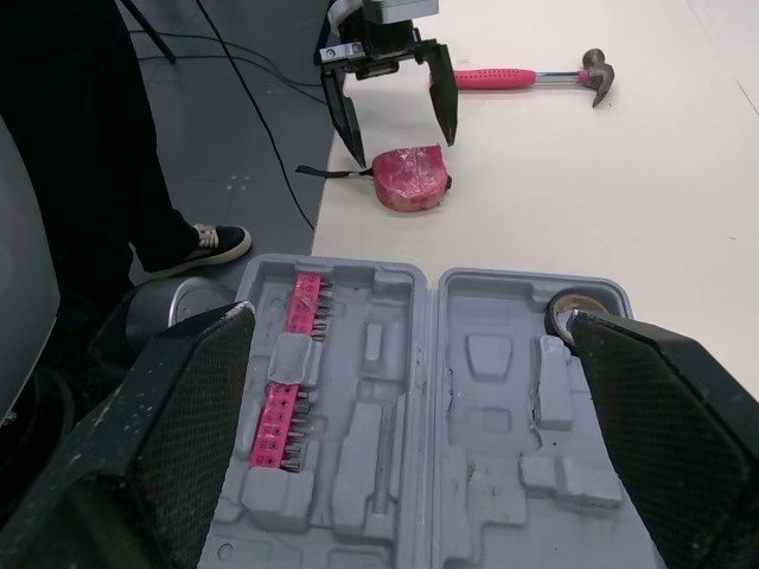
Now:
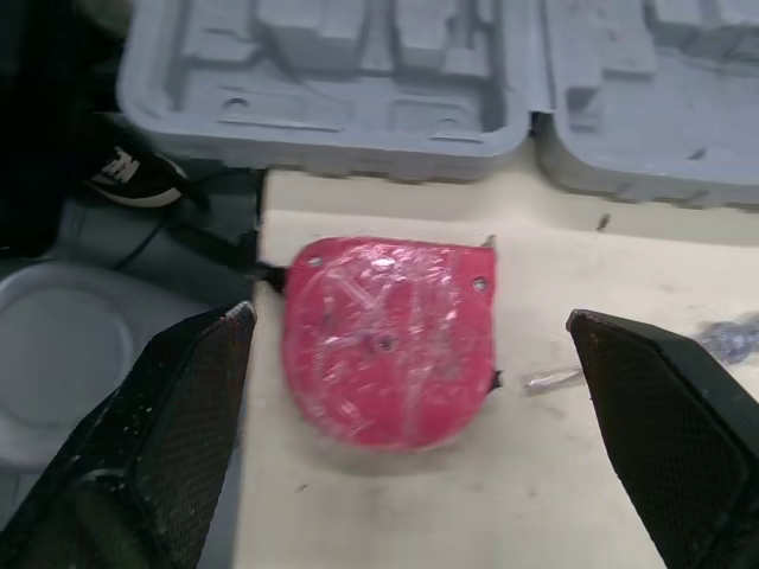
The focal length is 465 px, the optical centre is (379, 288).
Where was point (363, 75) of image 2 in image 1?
[312, 527]
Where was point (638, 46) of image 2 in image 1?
[513, 500]
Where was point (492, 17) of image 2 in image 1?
[397, 495]
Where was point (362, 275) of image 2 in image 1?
out of view
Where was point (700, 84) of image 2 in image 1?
[564, 528]
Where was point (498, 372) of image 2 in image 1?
out of view
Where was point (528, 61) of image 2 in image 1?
[417, 539]
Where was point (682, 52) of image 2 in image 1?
[550, 500]
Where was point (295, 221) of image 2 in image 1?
out of view
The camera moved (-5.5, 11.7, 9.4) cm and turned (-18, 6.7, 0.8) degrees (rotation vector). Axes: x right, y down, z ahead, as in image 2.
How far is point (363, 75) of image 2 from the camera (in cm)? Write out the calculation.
In image 1: (312, 527)
Lens distortion: small
With the camera's turn undone = (312, 527) rotated by (18, -6.7, -0.8) degrees = (267, 368)
Shift in y = 368 - 75 = 293 px
Pixels from centre = 368 - 288 = 80 px
Depth = (focal length × move down - pixels from centre × move ahead) / shift = (465 × 11.7 - 80 × 9.4) / 293 = (5440.5 - 752) / 293 = 4688.5 / 293 = 16.0 cm
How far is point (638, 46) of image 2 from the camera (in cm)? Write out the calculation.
In image 1: (513, 500)
Lens distortion: small
With the camera's turn undone = (513, 500) rotated by (18, -6.7, -0.8) degrees = (449, 337)
Shift in y = 337 - 46 = 291 px
Pixels from centre = 337 - 288 = 49 px
Depth = (focal length × move down - pixels from centre × move ahead) / shift = (465 × 11.7 - 49 × 9.4) / 291 = (5440.5 - 460.6) / 291 = 4979.9 / 291 = 17.1 cm
